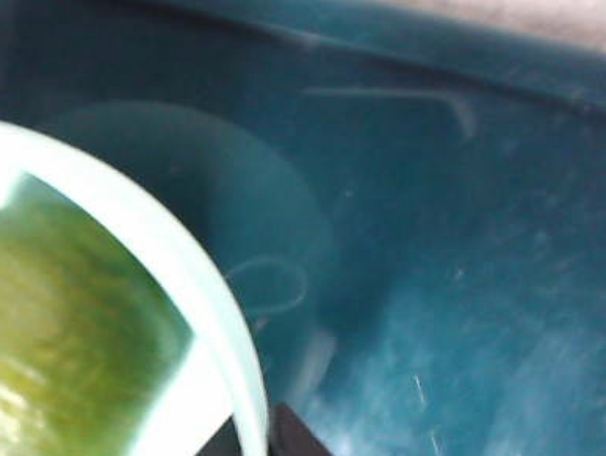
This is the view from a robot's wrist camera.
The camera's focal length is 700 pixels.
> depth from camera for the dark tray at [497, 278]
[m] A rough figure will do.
0.15 metres
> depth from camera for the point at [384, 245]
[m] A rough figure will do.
0.15 metres
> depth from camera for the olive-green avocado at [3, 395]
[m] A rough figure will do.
0.12 metres
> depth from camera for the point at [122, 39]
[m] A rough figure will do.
0.15 metres
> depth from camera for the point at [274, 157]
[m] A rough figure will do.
0.15 metres
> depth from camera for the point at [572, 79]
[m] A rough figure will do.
0.14 metres
